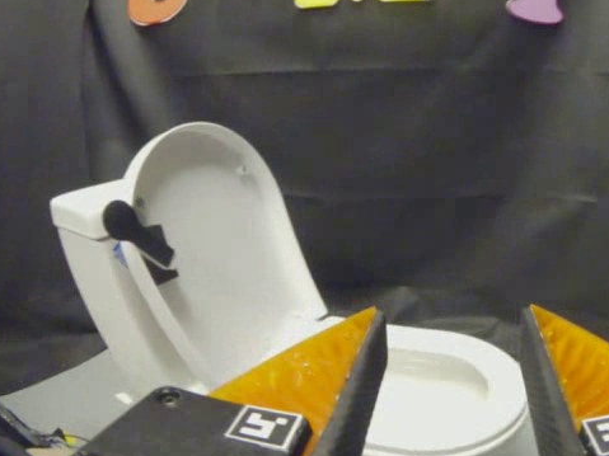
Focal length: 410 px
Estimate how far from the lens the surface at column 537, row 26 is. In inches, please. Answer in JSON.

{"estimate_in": 31.5}

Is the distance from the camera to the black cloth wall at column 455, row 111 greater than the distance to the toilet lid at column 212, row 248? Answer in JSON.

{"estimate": true}

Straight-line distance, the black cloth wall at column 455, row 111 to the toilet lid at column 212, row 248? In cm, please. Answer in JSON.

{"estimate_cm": 75.6}

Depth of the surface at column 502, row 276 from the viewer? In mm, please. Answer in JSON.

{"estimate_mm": 1167}

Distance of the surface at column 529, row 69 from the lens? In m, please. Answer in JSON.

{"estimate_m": 0.870}

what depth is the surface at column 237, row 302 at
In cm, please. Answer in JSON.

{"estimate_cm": 73.0}

